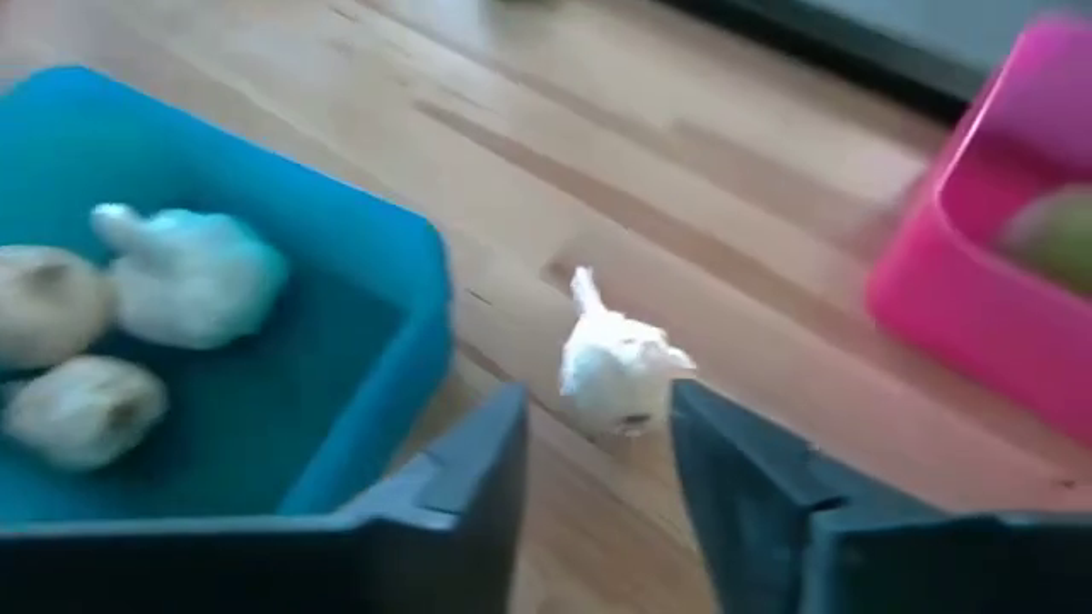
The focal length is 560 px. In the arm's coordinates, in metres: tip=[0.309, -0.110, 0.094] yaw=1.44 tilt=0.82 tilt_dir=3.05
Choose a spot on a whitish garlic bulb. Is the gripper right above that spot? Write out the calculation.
Whitish garlic bulb: pixel (81, 415)
Spot straight below the gripper: (597, 485)
Gap right in the image ≈ -0.170 m
Gap up in the image ≈ 0.016 m
Image right, in the arm's axes = (cos(yaw), sin(yaw)) = (cos(1.44), sin(1.44)) = (0.130, 0.991)
Image up, in the arm's axes = (-sin(yaw), cos(yaw)) = (-0.991, 0.130)
Move = gap right × image right + gap up × image up = -0.170 × (0.130, 0.991) + 0.016 × (-0.991, 0.130) = (-0.038, -0.166) m
New position = tip + move = (0.309, -0.110) + (-0.038, -0.166) = (0.271, -0.276) m
Distance to move = √((-0.038)² + (-0.166)²) = 0.170 m
Lined up (within 0.02 m)? 0.170 ≥ 0.02, so no
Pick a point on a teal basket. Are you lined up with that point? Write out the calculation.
Teal basket: pixel (297, 403)
Spot straight below the gripper: (597, 485)
Gap right in the image ≈ -0.116 m
Gap up in the image ≈ 0.030 m
Image right, in the arm's axes = (cos(yaw), sin(yaw)) = (cos(1.44), sin(1.44)) = (0.130, 0.991)
Image up, in the arm's axes = (-sin(yaw), cos(yaw)) = (-0.991, 0.130)
Move = gap right × image right + gap up × image up = -0.116 × (0.130, 0.991) + 0.030 × (-0.991, 0.130) = (-0.045, -0.111) m
New position = tip + move = (0.309, -0.110) + (-0.045, -0.111) = (0.264, -0.221) m
Distance to move = √((-0.045)² + (-0.111)²) = 0.120 m
Lined up (within 0.02 m)? 0.120 ≥ 0.02, so no
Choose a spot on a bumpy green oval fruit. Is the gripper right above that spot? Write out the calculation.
Bumpy green oval fruit: pixel (1048, 236)
Spot straight below the gripper: (597, 485)
Gap right in the image ≈ 0.169 m
Gap up in the image ≈ 0.082 m
Image right, in the arm's axes = (cos(yaw), sin(yaw)) = (cos(1.44), sin(1.44)) = (0.130, 0.991)
Image up, in the arm's axes = (-sin(yaw), cos(yaw)) = (-0.991, 0.130)
Move = gap right × image right + gap up × image up = 0.169 × (0.130, 0.991) + 0.082 × (-0.991, 0.130) = (-0.059, 0.178) m
New position = tip + move = (0.309, -0.110) + (-0.059, 0.178) = (0.250, 0.068) m
Distance to move = √((-0.059)² + 0.178²) = 0.188 m
Lined up (within 0.02 m)? 0.188 ≥ 0.02, so no
